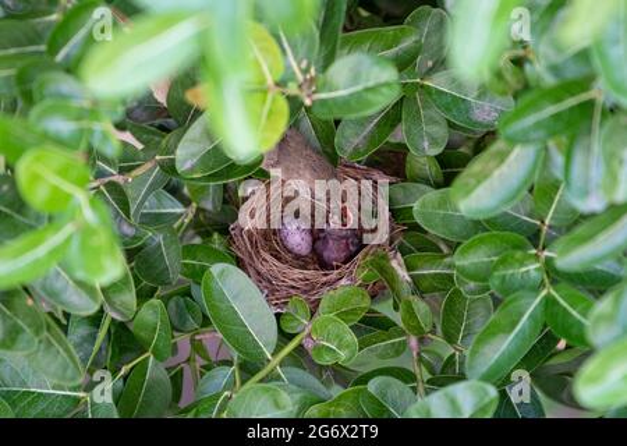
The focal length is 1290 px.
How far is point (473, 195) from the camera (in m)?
0.452
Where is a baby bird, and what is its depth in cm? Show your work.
Position in the image: (336, 245)
Opposite edges: (318, 255), (358, 236)
Apparent size = √((358 − 318)² + (255 − 236)²) = 44 px
Physical size ≈ 2.4 cm
Depth = focal length × physical size / apparent size = 1290 × 2.4 / 44 = 70.4 cm
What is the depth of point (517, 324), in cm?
48.5
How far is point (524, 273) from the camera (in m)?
0.492
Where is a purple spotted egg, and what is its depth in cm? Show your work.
Position in the image: (296, 237)
Opposite edges: (283, 220), (308, 254)
Apparent size = √((308 − 283)² + (254 − 220)²) = 42 px
Physical size ≈ 2.3 cm
Depth = focal length × physical size / apparent size = 1290 × 2.3 / 42 = 70.6 cm
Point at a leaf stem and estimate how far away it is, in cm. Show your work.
Position in the image: (276, 360)
Opposite edges: (241, 389), (305, 332)
Apparent size = √((305 − 241)² + (389 − 332)²) = 86 px
Physical size ≈ 3.8 cm
Depth = focal length × physical size / apparent size = 1290 × 3.8 / 86 = 57.0 cm
